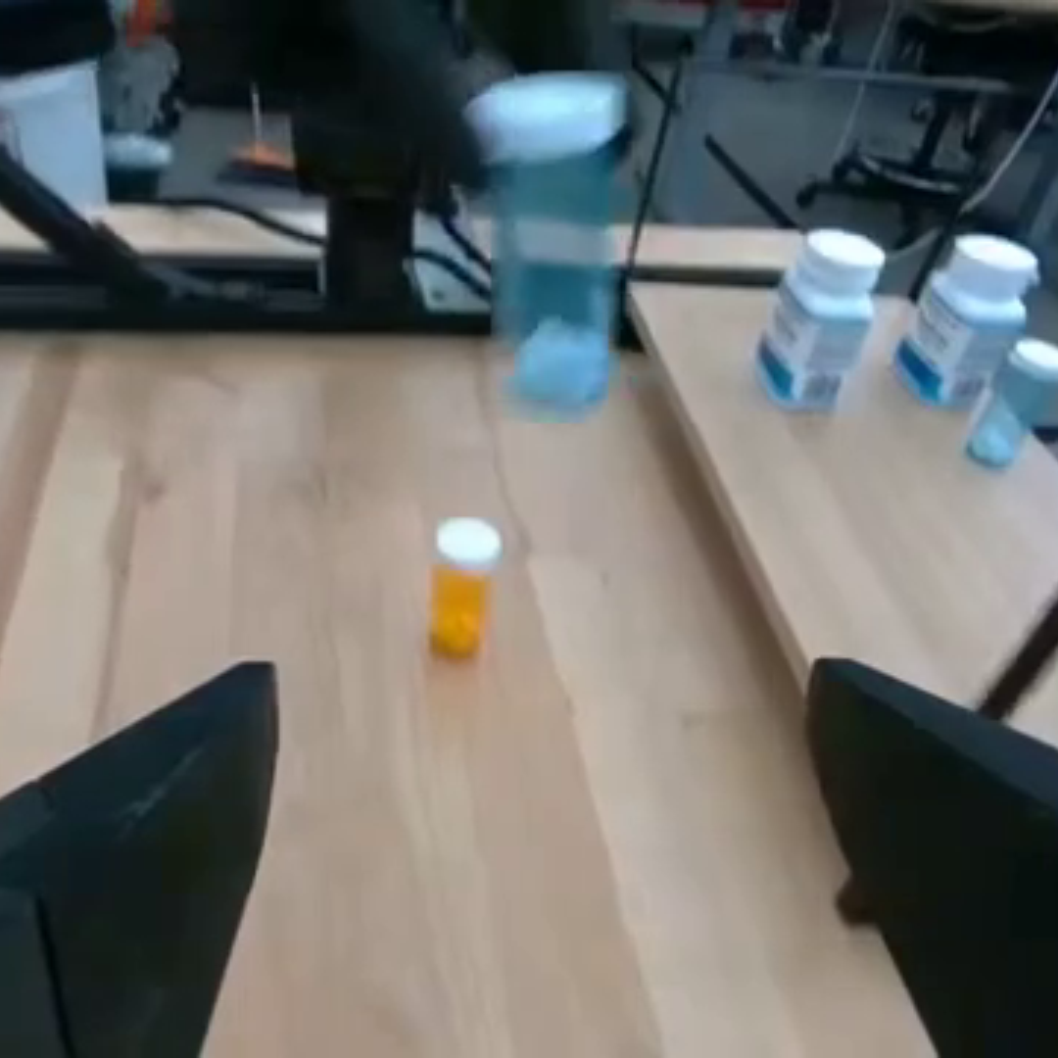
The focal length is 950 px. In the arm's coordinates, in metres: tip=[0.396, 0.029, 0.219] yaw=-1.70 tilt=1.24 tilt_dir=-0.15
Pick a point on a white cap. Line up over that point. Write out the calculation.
White cap: at (545, 116)
Going straight down, the gripper lands: below the image
Offset right in the image: about 0.004 m
Offset up in the image: about 0.101 m
Image right, in the arm's axes = (cos(yaw), sin(yaw)) = (cos(-1.70), sin(-1.70)) = (-0.129, -0.992)
Image up, in the arm's axes = (-sin(yaw), cos(yaw)) = (0.992, -0.129)
Move = offset right * image right + offset up * image up = 0.004 * (-0.129, -0.992) + 0.101 * (0.992, -0.129) = (0.100, -0.017) m
Target = tip + move = (0.396, 0.029) + (0.100, -0.017) = (0.496, 0.012) m
Length of the move = sqrt(0.100^2 + (-0.017)^2) = 0.101 m
Lined up to begin with (within 0.02 m)? 0.101 >= 0.02, so no
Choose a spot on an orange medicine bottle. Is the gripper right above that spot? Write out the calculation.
Orange medicine bottle: at (465, 533)
Going straight down, the gripper lands: below the image
Offset right in the image: about 0.008 m
Offset up in the image: about 0.224 m
Image right, in the arm's axes = (cos(yaw), sin(yaw)) = (cos(-1.70), sin(-1.70)) = (-0.129, -0.992)
Image up, in the arm's axes = (-sin(yaw), cos(yaw)) = (0.992, -0.129)
Move = offset right * image right + offset up * image up = 0.008 * (-0.129, -0.992) + 0.224 * (0.992, -0.129) = (0.221, -0.037) m
Target = tip + move = (0.396, 0.029) + (0.221, -0.037) = (0.617, -0.008) m
Length of the move = sqrt(0.221^2 + (-0.037)^2) = 0.224 m
Lined up (within 0.02 m)? 0.224 >= 0.02, so no
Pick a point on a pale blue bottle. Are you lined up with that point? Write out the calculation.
Pale blue bottle: at (1035, 368)
Going straight down, the gripper lands: below the image
Offset right in the image: about 0.279 m
Offset up in the image: about 0.325 m
Image right, in the arm's axes = (cos(yaw), sin(yaw)) = (cos(-1.70), sin(-1.70)) = (-0.129, -0.992)
Image up, in the arm's axes = (-sin(yaw), cos(yaw)) = (0.992, -0.129)
Move = offset right * image right + offset up * image up = 0.279 * (-0.129, -0.992) + 0.325 * (0.992, -0.129) = (0.286, -0.319) m
Target = tip + move = (0.396, 0.029) + (0.286, -0.319) = (0.682, -0.290) m
Length of the move = sqrt(0.286^2 + (-0.319)^2) = 0.428 m
Lined up (within 0.02 m)? 0.428 >= 0.02, so no
